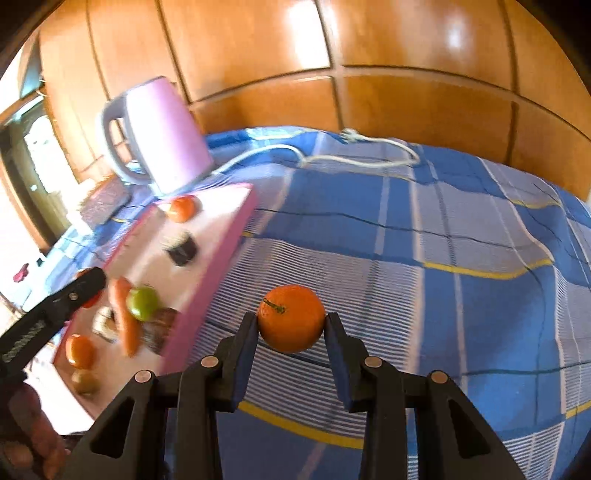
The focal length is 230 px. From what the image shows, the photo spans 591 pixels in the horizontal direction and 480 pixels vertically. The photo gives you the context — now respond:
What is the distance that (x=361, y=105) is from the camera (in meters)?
0.361

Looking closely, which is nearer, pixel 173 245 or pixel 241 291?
pixel 241 291

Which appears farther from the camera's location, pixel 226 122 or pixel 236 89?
pixel 226 122

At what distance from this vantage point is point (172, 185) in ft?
1.217

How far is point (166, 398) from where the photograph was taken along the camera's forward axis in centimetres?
6.1

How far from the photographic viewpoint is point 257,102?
16.57 inches

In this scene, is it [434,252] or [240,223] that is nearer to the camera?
[434,252]

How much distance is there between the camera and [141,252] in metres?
0.275

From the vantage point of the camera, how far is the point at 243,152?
463 millimetres

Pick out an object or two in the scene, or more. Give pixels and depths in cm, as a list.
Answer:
- firmer tangerine [291,318]: 11.0 cm
- checked bedspread [461,236]: 19.3 cm

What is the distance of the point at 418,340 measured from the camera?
0.135 metres

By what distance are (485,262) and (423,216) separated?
0.091 m

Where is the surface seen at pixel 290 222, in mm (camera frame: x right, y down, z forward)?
(0, -40, 255)

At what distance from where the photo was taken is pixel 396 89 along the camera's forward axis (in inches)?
12.18

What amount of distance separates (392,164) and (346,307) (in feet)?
0.825

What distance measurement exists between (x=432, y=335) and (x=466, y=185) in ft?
0.831

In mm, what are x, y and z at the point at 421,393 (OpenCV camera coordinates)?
(47, 49, 61)

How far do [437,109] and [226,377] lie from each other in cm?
50.6
